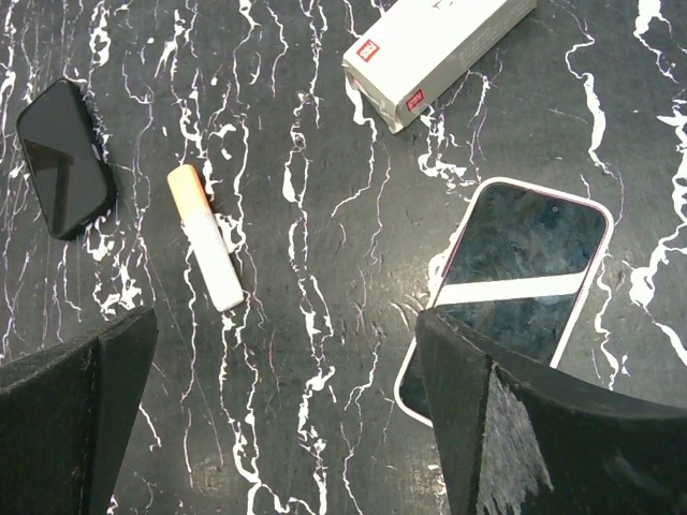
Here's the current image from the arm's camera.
1. How much space is there between your fingertips and the phone at (529, 247)?
[A] 5 inches [B] 7 inches [C] 3 inches
B
